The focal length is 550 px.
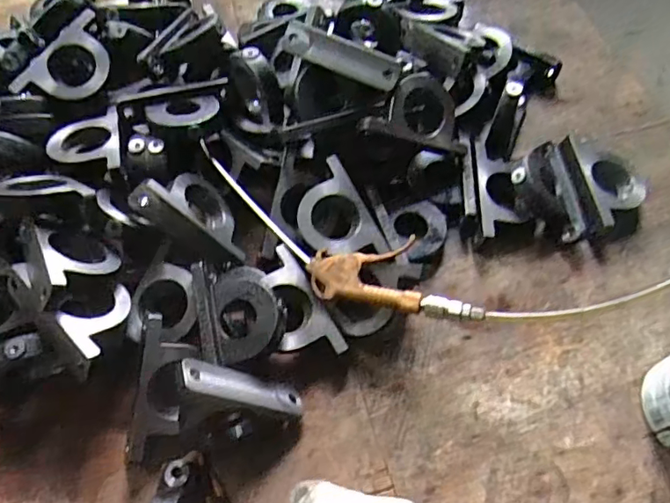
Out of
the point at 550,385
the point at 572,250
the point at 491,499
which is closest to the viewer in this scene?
the point at 491,499

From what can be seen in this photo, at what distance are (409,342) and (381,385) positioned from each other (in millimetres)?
64

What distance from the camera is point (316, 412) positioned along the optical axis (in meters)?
0.611

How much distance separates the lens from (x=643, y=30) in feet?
3.613

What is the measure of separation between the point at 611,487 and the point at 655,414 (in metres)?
0.094

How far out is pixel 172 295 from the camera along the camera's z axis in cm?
62.3

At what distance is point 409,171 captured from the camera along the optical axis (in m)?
0.759

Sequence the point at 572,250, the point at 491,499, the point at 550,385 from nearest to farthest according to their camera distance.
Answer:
the point at 491,499, the point at 550,385, the point at 572,250

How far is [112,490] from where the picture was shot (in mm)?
576

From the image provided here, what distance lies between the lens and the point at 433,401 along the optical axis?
62.0cm

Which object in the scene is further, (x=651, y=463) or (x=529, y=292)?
(x=529, y=292)

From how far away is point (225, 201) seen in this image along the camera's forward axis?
0.711m

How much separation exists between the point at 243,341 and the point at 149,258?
0.144 m

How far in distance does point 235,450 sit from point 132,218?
284 millimetres

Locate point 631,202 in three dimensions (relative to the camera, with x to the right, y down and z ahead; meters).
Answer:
(0.391, -0.064, 0.719)

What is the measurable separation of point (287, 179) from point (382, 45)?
24.3cm

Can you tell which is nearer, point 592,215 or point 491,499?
point 491,499

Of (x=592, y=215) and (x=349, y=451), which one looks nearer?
(x=349, y=451)

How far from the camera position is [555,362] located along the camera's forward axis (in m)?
0.642

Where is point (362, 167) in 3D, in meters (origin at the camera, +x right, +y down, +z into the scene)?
(0.038, -0.115, 0.750)

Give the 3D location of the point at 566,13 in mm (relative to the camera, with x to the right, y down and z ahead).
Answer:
(401, -412, 944)

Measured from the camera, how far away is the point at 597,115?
815mm

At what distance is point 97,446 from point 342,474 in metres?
0.268
